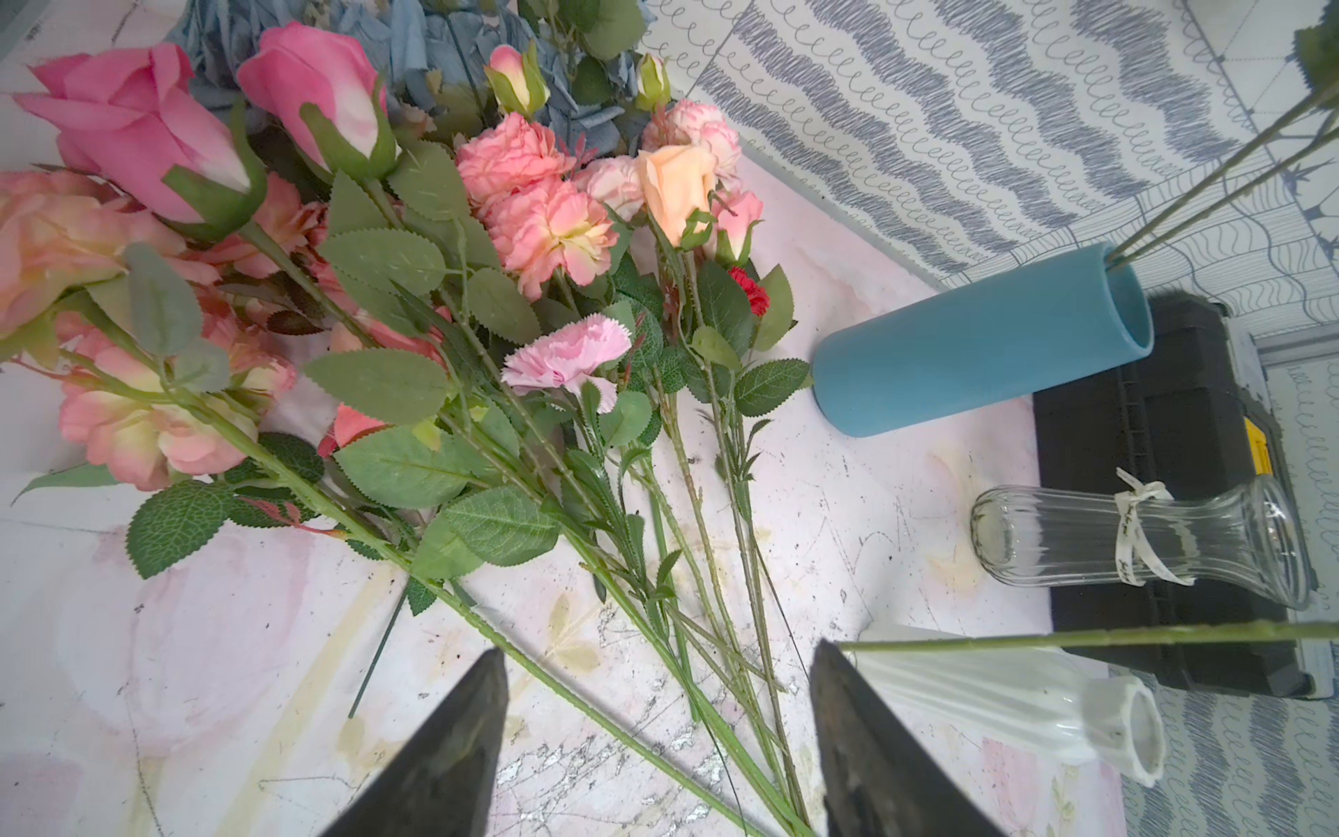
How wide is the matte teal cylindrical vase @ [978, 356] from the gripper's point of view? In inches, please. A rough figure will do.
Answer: 3 inches
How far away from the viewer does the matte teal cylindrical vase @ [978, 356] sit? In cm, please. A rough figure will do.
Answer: I'd say 33 centimeters.
